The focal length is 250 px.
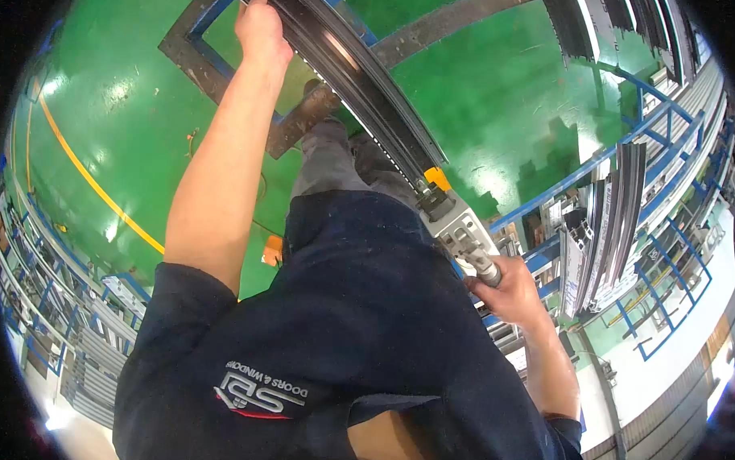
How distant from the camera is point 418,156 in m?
0.39

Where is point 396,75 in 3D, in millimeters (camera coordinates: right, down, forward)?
(132, -723, 990)

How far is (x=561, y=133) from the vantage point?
3.579ft

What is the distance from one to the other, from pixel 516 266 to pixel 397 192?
1.417ft

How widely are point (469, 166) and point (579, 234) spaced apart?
2.952ft

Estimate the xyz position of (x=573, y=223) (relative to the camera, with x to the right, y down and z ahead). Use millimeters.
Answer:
(563, -19, 501)

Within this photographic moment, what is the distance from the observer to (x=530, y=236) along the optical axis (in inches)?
69.09

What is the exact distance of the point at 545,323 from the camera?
0.27 meters

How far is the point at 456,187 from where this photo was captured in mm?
1449

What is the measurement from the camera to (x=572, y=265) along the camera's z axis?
55.7 centimetres

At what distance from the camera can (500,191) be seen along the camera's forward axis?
1423mm

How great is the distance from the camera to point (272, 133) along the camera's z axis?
0.38 m

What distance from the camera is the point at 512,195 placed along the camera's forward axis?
146.1 cm

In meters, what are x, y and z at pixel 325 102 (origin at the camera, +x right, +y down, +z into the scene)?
(-0.067, -0.201, 0.350)

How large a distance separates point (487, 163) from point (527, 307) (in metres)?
1.22
